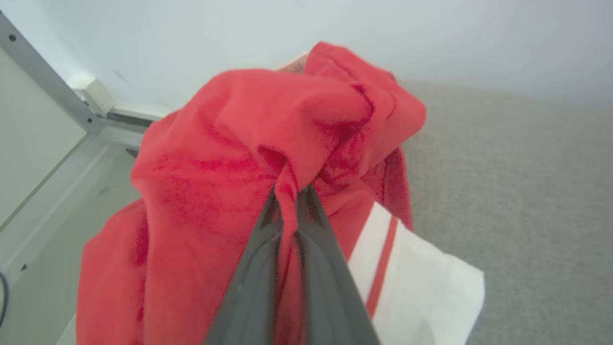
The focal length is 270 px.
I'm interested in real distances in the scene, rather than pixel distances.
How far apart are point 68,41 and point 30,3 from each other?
85 mm

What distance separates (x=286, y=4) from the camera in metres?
0.371

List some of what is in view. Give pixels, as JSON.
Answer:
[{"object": "garment", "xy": [222, 134]}]

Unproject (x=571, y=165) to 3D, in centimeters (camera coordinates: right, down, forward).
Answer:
(17.9, -0.4, 18.2)

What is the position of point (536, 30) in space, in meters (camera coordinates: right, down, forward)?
(0.270, -0.168, 0.319)

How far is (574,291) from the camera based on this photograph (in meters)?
0.133

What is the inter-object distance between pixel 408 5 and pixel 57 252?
0.788 metres

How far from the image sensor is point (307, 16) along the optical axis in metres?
0.376

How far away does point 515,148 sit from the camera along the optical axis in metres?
0.195

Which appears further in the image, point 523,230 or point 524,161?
point 524,161

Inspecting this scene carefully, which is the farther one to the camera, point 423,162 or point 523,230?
point 423,162

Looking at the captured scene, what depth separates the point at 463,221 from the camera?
16.1 centimetres

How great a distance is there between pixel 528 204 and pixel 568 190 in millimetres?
31

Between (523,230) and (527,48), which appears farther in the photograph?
(527,48)

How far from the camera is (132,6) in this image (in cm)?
42.4

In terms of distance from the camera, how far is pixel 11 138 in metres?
0.495

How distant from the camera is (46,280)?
489 mm

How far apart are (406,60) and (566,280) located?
1.085 feet
